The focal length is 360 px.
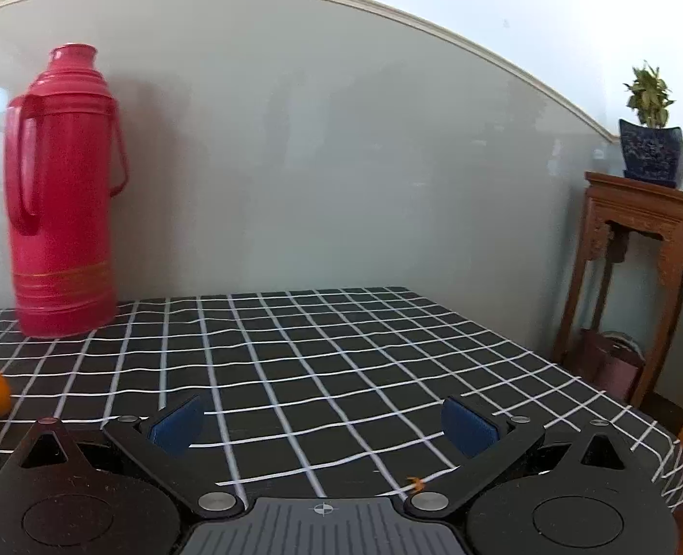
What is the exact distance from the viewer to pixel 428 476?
0.688 ft

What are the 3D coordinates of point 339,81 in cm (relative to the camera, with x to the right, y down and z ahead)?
(0.1, -33.8, 55.8)

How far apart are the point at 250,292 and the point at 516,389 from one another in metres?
0.41

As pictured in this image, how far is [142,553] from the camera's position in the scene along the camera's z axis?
0.04m

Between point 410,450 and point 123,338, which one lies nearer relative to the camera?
point 410,450

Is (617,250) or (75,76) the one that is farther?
(617,250)

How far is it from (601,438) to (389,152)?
62.0 cm

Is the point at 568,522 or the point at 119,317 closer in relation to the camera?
the point at 568,522

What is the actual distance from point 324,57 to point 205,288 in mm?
434

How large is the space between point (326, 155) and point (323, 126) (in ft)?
0.16

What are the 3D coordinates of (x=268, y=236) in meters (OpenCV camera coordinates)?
(-0.114, -0.067, 0.568)

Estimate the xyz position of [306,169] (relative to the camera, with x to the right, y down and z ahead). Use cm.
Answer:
(-5.5, -17.6, 57.0)

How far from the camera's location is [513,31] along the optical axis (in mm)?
701

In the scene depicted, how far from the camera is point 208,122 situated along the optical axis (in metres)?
0.49

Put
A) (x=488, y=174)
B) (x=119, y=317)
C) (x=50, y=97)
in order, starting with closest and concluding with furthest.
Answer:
(x=50, y=97), (x=119, y=317), (x=488, y=174)

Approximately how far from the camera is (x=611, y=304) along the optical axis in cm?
99.2

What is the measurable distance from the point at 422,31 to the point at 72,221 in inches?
27.28

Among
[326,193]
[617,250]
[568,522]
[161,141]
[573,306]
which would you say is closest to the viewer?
[568,522]

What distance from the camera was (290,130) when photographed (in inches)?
21.43

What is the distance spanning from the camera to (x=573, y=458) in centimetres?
6.0

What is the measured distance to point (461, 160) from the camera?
0.70 metres

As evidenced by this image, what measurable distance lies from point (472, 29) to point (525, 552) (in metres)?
0.91

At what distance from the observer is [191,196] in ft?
1.65
